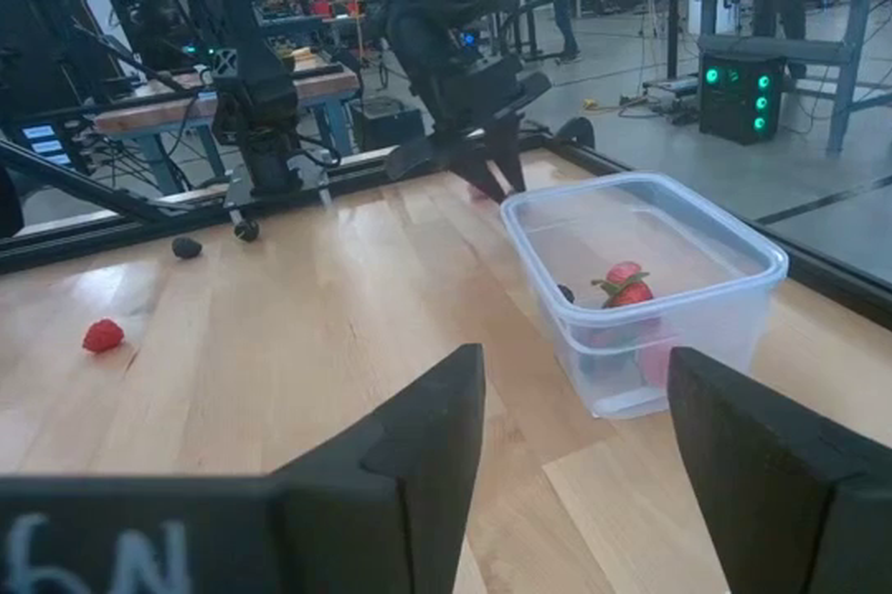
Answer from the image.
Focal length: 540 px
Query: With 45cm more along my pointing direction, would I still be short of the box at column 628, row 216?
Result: No
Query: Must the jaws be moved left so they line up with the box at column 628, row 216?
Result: No
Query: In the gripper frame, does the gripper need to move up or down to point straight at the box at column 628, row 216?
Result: Down
